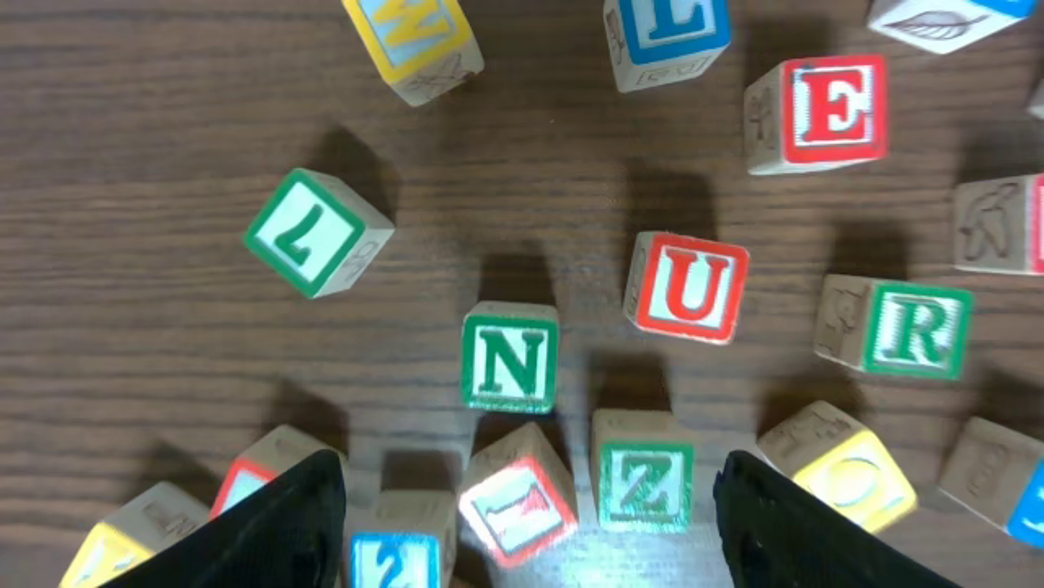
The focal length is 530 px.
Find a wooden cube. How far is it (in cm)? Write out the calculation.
Pixel: (818, 100)
Endpoints: (813, 57), (818, 170)
Size in pixels = √((818 − 813)² + (170 − 57)²) = 113 px
True size ≈ 3.2 cm
Depth = focal length × true size ÷ size in pixels = 530 × 3.2 ÷ 113 = 15.0 cm
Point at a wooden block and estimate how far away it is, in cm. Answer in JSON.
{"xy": [516, 489], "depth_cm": 16.9}
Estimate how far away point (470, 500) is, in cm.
17.0
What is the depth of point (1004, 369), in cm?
18.9
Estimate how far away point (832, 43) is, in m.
0.179
